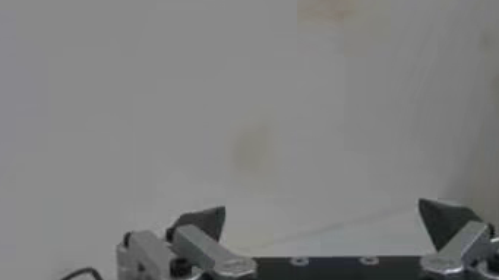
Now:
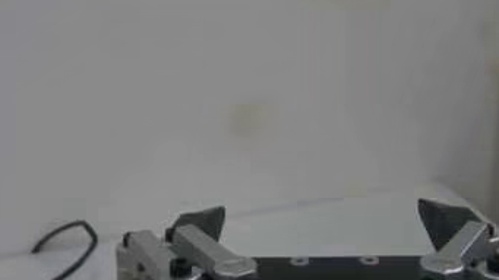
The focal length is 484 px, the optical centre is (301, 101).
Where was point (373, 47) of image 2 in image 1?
[372, 69]
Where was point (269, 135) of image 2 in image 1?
[273, 166]
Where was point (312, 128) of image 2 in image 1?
[316, 155]
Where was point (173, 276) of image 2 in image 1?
on the gripper
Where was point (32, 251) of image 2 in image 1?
out of view
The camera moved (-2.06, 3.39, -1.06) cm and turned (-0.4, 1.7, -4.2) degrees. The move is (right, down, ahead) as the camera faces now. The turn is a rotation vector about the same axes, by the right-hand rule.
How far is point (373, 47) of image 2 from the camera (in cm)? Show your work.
In image 1: (372, 69)
Lens distortion: small
With the camera's turn undone = (372, 69) rotated by (0.4, -1.7, 4.2) degrees = (360, 70)
Parallax in y = 70 - 47 = 23 px
Pixels from centre = 70 - 101 = -31 px
Depth = (focal length * move down - pixels from centre * move ahead) / parallax = (484 * 3.39 - (-31) * (-1.06)) / 23 = (1640.76 - 32.86) / 23 = 1607.9 / 23 = 69.9 cm
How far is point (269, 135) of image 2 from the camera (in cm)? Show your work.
In image 1: (273, 166)
Lens distortion: small
With the camera's turn undone = (273, 166) rotated by (0.4, -1.7, 4.2) degrees = (254, 160)
Parallax in y = 160 - 135 = 25 px
Pixels from centre = 160 - 101 = 59 px
Depth = (focal length * move down - pixels from centre * move ahead) / parallax = (484 * 3.39 - 59 * (-1.06)) / 25 = (1640.76 - (-62.54)) / 25 = 1703.3 / 25 = 68.1 cm
